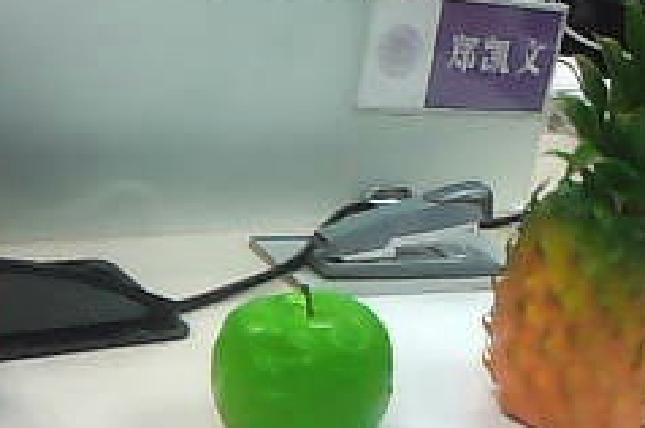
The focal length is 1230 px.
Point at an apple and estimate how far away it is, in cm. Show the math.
Position in the image: (302, 361)
Edge pixels: (212, 379), (391, 379)
Size in the image = 391 − 212 = 179 px
True size ≈ 7.5 cm
Distance from the camera = focal length × true size / size in the image = 1230 × 7.5 / 179 = 51.5 cm
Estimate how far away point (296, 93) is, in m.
0.81
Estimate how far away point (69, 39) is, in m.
0.71
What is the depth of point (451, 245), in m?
0.81
